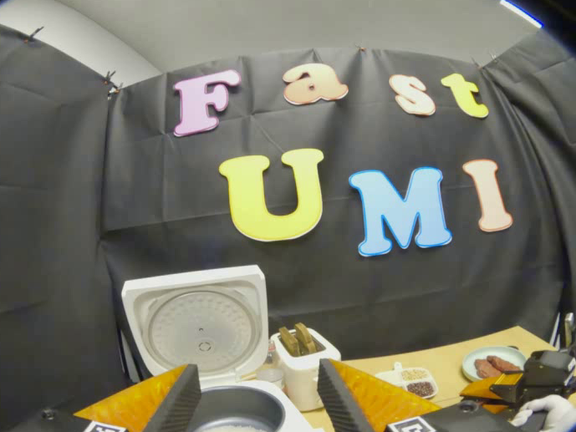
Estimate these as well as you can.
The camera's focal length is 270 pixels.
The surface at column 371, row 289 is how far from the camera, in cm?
87.5 centimetres.
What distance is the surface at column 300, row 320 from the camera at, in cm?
87.2 centimetres.
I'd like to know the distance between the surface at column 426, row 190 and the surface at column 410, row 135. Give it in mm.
252 millimetres.
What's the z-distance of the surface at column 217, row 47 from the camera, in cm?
221.1 centimetres.
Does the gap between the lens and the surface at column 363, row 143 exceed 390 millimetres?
Yes.
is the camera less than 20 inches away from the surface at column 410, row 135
No.
